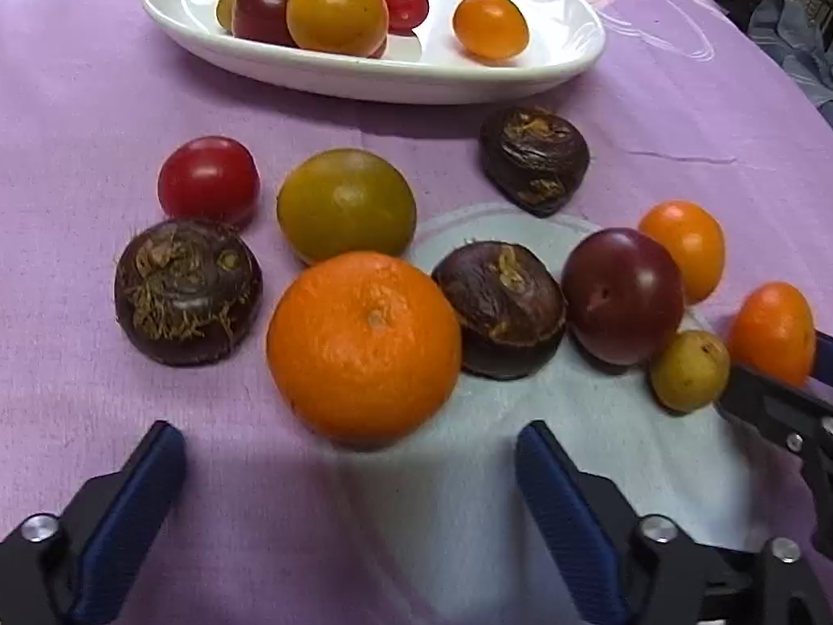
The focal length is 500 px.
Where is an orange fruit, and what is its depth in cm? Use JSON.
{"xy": [361, 338], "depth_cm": 10.2}
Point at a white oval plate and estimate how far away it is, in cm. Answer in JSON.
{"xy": [424, 66], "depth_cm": 15.8}
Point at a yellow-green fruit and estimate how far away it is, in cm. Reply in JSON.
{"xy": [692, 371], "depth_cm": 11.9}
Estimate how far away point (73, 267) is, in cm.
14.5
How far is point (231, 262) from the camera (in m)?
0.131
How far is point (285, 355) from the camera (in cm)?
10.5
